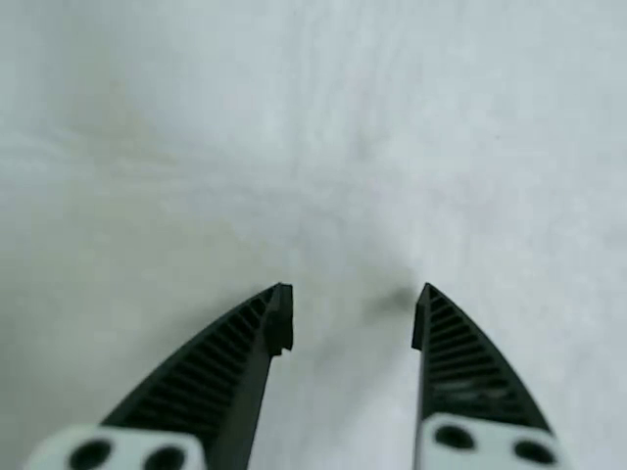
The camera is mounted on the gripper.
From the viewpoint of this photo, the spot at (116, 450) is 2.8 in away.
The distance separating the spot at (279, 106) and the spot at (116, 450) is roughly 3.8 in.
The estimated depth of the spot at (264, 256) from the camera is 5.2 in.
